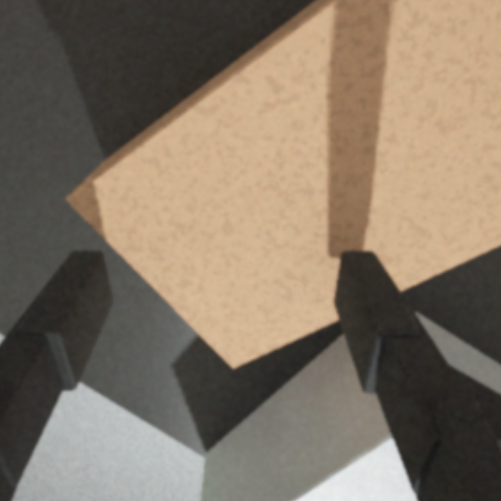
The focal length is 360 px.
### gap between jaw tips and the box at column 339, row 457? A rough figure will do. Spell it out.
nine centimetres

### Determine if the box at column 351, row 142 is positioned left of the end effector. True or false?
false

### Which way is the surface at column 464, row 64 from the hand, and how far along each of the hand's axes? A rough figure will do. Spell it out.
right by six centimetres, up by six centimetres, forward by one centimetre

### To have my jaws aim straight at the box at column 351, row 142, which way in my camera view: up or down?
up

